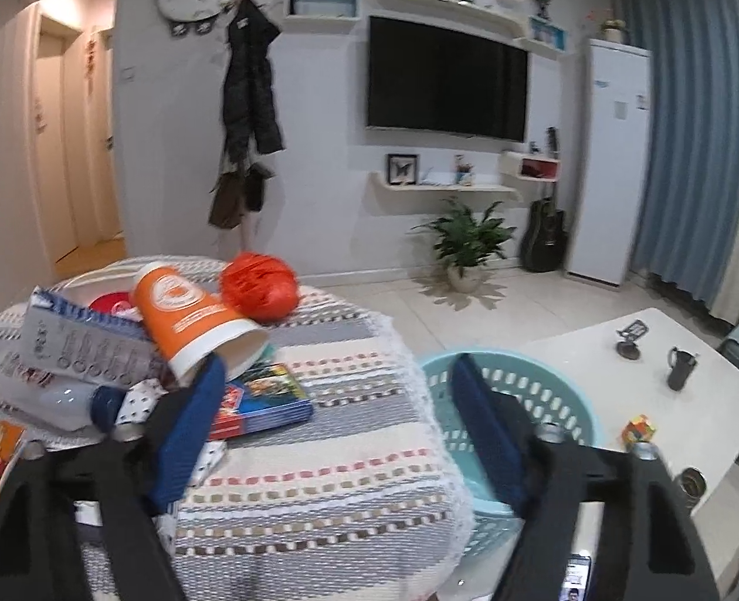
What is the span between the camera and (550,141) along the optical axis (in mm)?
2128

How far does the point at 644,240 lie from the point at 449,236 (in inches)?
63.75

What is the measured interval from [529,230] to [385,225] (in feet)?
3.57

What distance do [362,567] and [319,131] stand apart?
1857 mm

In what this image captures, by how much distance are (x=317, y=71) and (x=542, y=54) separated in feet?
5.09

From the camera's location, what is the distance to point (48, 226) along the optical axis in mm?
2025

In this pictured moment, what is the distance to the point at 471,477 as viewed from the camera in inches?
21.09

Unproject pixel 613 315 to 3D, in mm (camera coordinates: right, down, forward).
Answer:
(1525, 127, 1883)

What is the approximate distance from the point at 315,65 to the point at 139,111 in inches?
37.06

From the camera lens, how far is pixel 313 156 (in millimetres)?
1757

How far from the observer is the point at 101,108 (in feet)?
7.61

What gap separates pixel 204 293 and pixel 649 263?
9.593 ft

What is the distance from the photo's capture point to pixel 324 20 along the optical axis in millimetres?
1384

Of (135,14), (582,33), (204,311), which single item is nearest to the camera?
(204,311)

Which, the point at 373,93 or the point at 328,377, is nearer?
the point at 328,377

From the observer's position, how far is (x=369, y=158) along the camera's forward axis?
1.85 meters

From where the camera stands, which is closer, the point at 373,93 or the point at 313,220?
the point at 373,93

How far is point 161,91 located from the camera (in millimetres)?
1355

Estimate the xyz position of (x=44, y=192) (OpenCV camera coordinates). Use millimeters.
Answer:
(-2594, -808, 1922)

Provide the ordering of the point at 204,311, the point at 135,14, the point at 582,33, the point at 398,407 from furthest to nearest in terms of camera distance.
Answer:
1. the point at 582,33
2. the point at 135,14
3. the point at 398,407
4. the point at 204,311

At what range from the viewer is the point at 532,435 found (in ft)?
0.26

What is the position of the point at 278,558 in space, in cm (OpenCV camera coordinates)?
(-5.0, 15.8, 17.3)

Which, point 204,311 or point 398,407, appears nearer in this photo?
point 204,311
